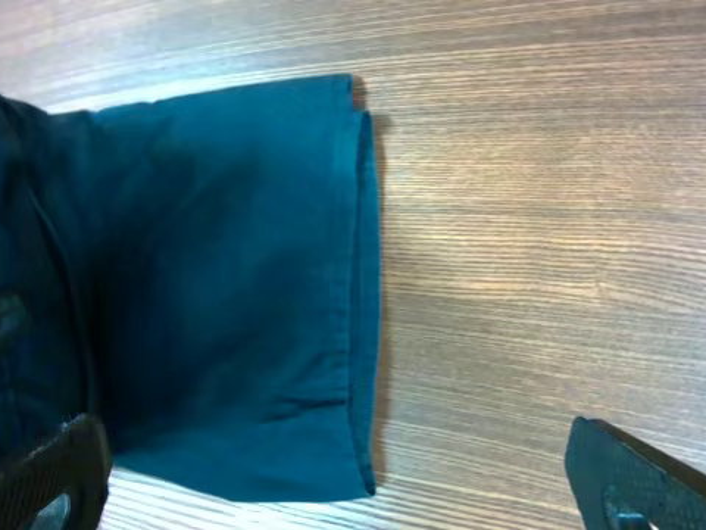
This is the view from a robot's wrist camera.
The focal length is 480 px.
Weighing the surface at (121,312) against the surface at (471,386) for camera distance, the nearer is the surface at (471,386).
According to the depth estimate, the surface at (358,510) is 31.8 cm from the camera.
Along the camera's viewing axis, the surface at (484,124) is 28.8 cm out.
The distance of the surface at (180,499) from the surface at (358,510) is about 14.7 cm.
